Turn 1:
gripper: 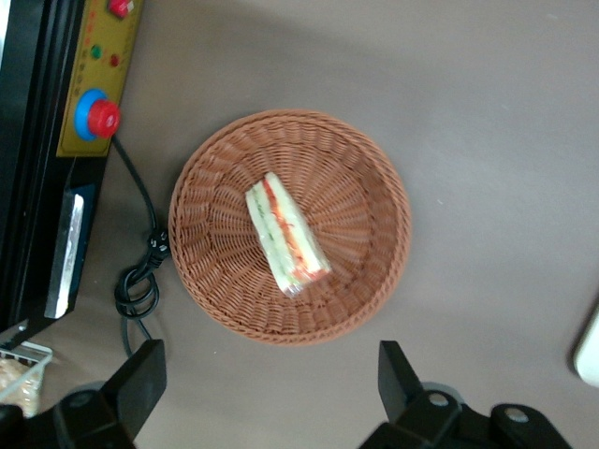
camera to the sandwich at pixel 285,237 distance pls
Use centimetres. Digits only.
39.7

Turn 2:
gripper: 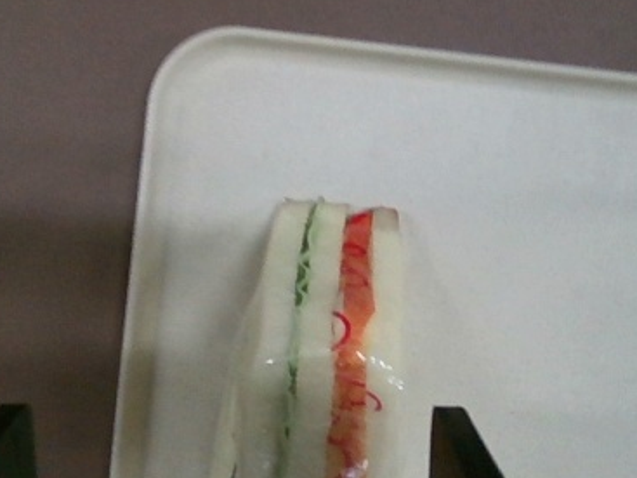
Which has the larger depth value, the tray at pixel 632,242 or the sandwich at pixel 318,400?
tray

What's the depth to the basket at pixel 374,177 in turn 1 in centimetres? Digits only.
43.9

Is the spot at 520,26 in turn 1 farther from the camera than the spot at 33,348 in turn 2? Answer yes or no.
yes

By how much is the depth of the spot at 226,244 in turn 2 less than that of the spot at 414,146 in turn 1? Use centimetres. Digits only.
19.4

